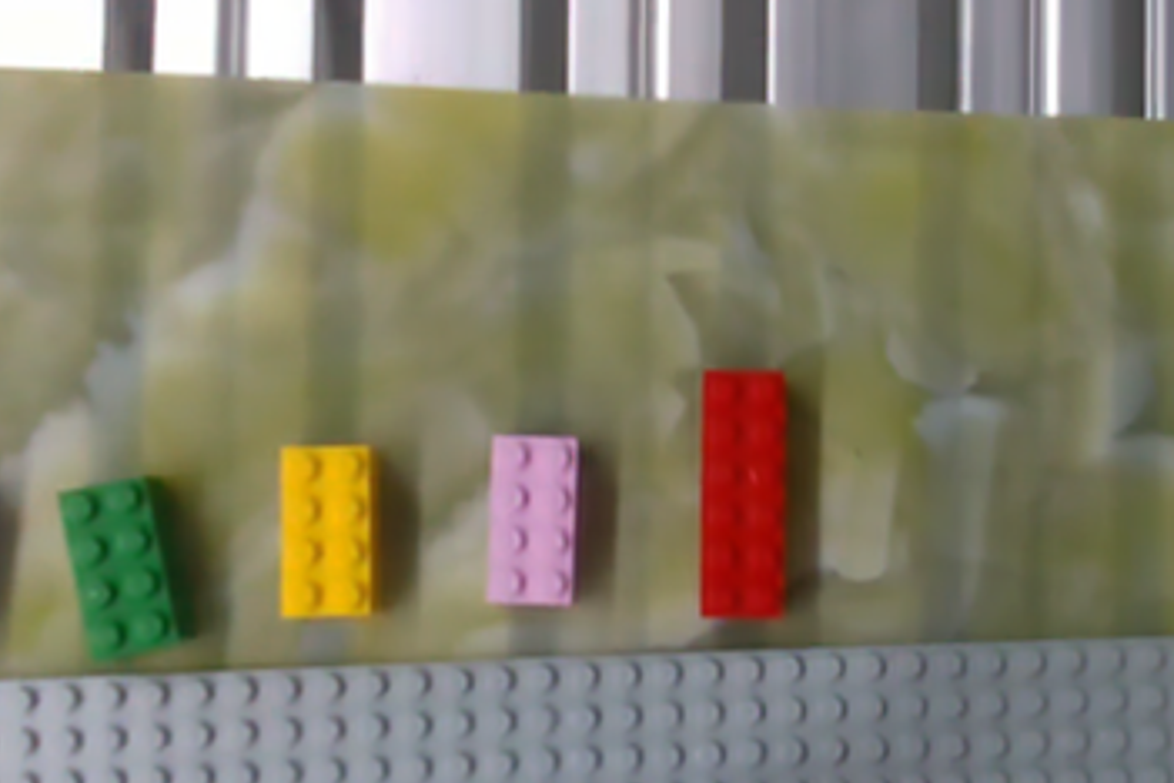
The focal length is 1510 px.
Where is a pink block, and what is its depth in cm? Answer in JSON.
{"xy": [530, 460], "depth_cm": 28.1}
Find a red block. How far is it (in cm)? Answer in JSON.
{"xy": [747, 393], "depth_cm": 28.4}
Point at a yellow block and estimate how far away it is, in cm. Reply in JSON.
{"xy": [329, 473], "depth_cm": 27.8}
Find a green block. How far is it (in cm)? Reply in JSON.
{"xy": [135, 624], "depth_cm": 27.3}
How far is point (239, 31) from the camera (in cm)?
29.2
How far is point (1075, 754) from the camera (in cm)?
29.2
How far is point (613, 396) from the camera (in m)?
0.293
